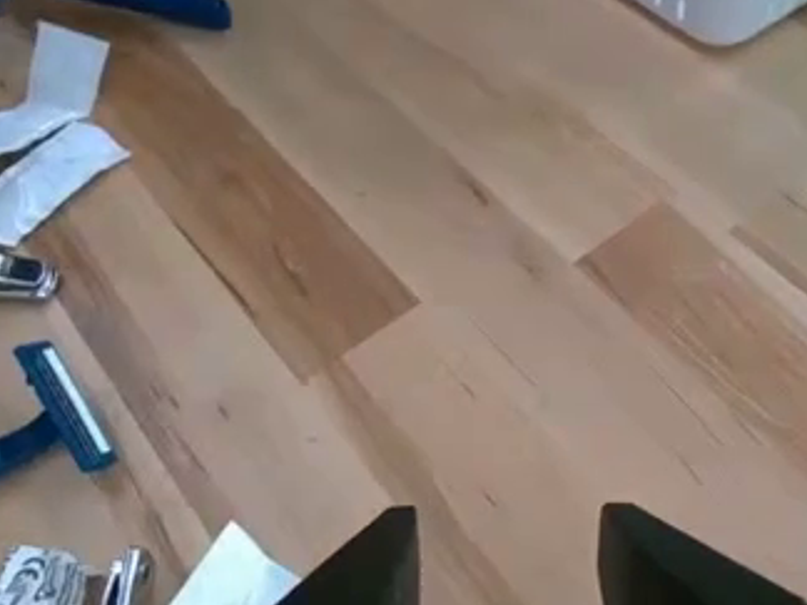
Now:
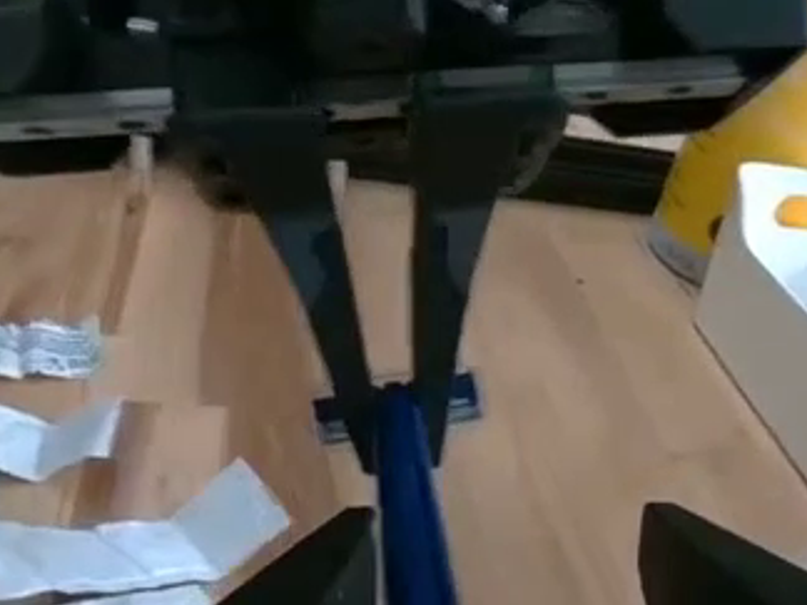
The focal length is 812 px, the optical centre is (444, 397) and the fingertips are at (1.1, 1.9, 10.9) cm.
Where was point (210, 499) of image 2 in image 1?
[41, 69]
